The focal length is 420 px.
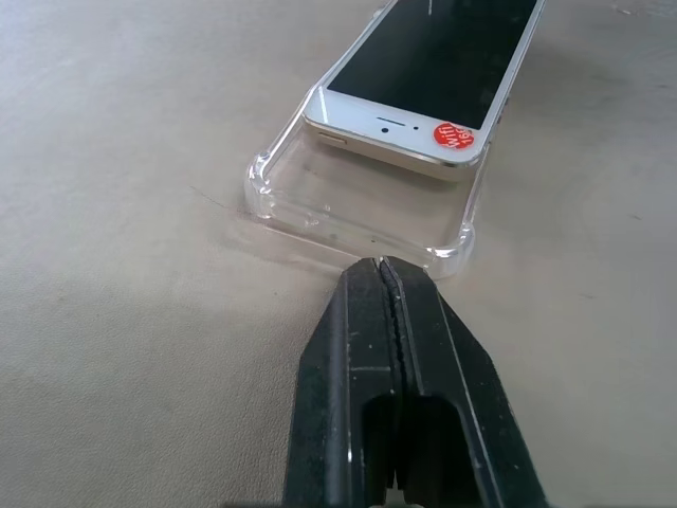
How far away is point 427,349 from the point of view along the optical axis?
2.48 inches

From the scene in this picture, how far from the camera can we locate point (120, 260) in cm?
10.5

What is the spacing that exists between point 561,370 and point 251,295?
0.233ft

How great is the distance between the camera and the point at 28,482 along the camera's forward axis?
0.075 m

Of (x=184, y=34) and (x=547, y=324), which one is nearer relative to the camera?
(x=547, y=324)

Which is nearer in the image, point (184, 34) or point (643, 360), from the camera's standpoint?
point (643, 360)

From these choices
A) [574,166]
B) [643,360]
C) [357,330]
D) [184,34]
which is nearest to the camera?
[357,330]

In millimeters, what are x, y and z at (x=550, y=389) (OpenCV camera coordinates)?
(44, 28, 86)

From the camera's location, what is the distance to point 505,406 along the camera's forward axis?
0.058 metres

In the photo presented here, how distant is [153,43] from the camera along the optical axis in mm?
162

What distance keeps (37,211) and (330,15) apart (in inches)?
5.48

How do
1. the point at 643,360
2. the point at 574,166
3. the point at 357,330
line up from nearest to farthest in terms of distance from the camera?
the point at 357,330 → the point at 643,360 → the point at 574,166

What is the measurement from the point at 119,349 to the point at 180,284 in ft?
0.065

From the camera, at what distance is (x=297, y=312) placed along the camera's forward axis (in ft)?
0.319

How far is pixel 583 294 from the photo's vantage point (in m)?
0.101

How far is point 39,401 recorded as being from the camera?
84 mm

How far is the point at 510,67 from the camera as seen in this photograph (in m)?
0.132

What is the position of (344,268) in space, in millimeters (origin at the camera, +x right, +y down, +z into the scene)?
(1, 3, 106)

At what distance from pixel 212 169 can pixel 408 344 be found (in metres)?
0.087

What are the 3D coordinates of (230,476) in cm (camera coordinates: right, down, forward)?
(-2.0, 4.1, 7.6)

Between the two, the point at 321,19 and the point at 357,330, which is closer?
the point at 357,330

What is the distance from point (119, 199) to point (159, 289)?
3.5 centimetres

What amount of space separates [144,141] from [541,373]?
12.9cm
